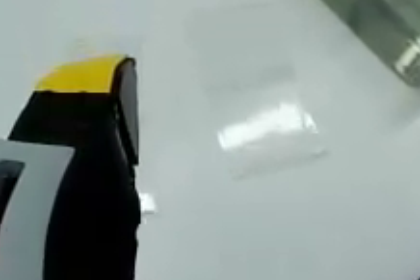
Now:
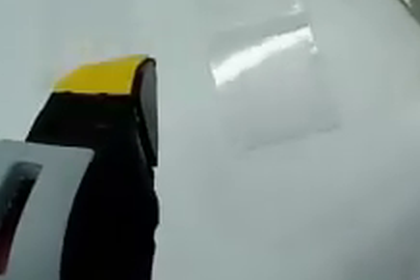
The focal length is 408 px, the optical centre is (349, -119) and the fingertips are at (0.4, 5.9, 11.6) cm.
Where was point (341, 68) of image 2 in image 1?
[324, 111]
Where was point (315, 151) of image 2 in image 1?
[299, 180]
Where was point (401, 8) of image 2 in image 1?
[376, 59]
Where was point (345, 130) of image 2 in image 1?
[328, 163]
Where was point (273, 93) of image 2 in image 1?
[262, 131]
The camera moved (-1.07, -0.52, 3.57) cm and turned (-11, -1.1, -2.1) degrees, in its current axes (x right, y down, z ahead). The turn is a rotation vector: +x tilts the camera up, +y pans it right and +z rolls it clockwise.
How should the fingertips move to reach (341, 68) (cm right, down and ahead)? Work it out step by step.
Match in image 1: (324, 111)
Lens distortion: too large to triangulate
Estimated depth ≈ 18.0 cm
Right of the camera ≈ -0.4 cm
Down from the camera ≈ 8.9 cm
Offset = (right, down, depth) - fingertips = (-0.4, 8.9, 18.0) - (0.4, 5.9, 11.6) = (-0.8, 3.0, 6.4) cm
Between the fingers? no
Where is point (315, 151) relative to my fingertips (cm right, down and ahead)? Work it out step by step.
Match in image 1: (299, 180)
Lens distortion: too large to triangulate
Estimated depth ≈ 15.0 cm
Right of the camera ≈ -1.5 cm
Down from the camera ≈ 11.8 cm
Offset = (right, down, depth) - fingertips = (-1.5, 11.8, 15.0) - (0.4, 5.9, 11.6) = (-1.9, 5.9, 3.4) cm
Between the fingers? no
